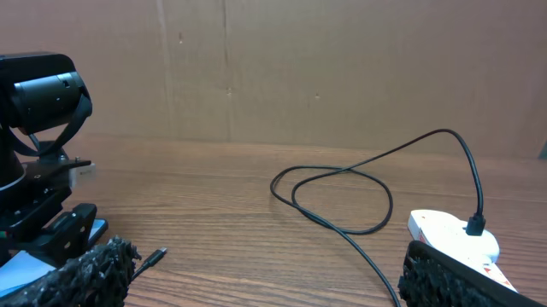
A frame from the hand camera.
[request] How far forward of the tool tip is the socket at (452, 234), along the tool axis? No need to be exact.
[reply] 17 centimeters
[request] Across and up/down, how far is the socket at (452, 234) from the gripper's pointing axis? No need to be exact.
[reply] right 20 centimeters, then down 14 centimeters
